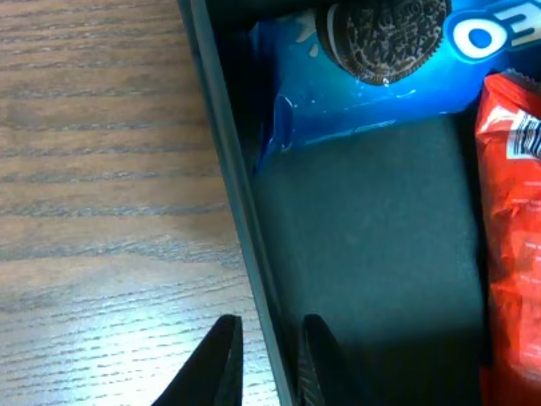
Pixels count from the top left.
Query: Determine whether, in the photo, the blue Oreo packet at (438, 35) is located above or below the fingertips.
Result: Above.
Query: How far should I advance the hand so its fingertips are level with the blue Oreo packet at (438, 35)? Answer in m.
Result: Approx. 0.065 metres.
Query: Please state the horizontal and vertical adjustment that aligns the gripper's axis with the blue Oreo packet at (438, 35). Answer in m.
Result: 0.052 metres right, then 0.055 metres up.
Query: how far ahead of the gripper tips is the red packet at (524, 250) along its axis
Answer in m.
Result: Approx. 0.041 metres.
